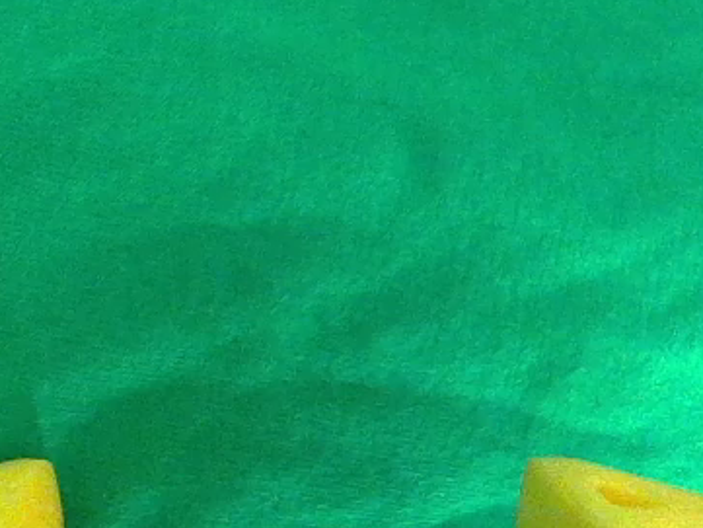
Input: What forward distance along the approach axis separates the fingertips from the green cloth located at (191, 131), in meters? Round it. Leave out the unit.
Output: 0.02
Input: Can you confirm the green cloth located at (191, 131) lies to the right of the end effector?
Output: no
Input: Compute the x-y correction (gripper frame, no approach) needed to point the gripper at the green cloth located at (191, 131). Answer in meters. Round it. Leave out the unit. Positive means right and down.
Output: -0.01, -0.04
